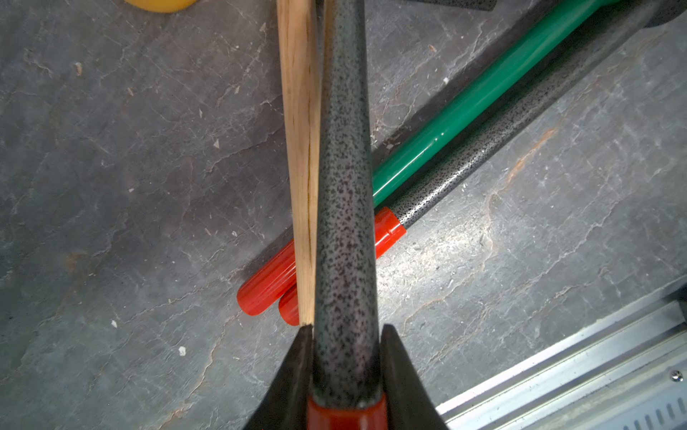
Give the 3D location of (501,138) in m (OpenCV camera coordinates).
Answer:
(0.109, -0.046, 0.167)

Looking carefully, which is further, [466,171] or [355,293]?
[466,171]

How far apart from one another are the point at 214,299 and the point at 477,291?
0.732 feet

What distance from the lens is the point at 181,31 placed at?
18.0 centimetres

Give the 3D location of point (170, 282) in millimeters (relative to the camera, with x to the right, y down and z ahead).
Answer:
(-145, 56, 198)

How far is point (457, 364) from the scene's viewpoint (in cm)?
21.3

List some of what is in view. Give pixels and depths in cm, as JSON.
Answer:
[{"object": "wooden handle", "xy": [299, 111], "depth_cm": 15.2}, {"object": "small hoe", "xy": [344, 186], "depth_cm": 8.9}]

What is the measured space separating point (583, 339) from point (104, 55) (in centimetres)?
45.2

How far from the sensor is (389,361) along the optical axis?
68 mm

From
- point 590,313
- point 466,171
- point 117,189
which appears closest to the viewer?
point 466,171

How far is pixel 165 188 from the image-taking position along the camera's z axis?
7.52 inches

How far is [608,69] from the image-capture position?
0.629 ft

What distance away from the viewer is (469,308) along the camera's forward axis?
20.8 centimetres

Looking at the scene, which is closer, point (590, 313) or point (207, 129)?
point (207, 129)

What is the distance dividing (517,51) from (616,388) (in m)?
0.29

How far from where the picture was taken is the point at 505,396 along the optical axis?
0.718 feet

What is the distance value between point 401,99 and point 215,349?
0.25 metres

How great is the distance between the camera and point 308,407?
0.07m
